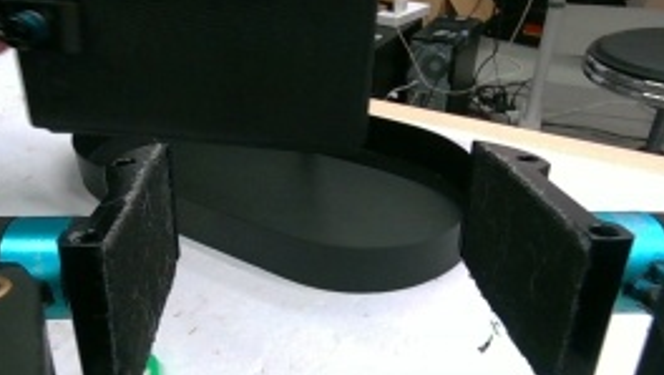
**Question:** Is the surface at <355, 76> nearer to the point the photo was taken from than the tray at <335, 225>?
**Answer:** yes

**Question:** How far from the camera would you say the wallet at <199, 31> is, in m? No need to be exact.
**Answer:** ~0.27 metres

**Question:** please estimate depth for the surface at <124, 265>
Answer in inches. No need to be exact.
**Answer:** ~3 inches

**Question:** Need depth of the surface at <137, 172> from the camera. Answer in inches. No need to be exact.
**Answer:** ~4 inches

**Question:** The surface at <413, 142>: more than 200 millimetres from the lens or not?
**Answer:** yes

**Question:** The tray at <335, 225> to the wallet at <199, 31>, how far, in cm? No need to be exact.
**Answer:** ~14 centimetres

